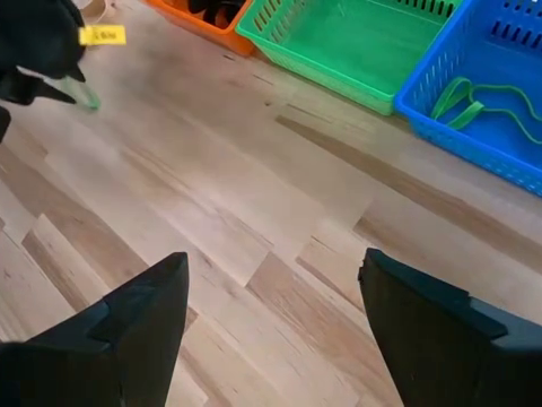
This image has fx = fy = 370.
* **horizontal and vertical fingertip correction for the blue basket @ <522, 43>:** 0.189 m right; 0.072 m up
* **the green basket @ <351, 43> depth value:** 0.322 m
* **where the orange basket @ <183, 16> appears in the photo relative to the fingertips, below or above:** above
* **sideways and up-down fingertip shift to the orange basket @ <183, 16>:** 0.066 m left; 0.098 m up
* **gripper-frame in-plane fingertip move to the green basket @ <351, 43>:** 0.083 m right; 0.075 m up
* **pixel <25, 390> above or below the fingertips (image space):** below
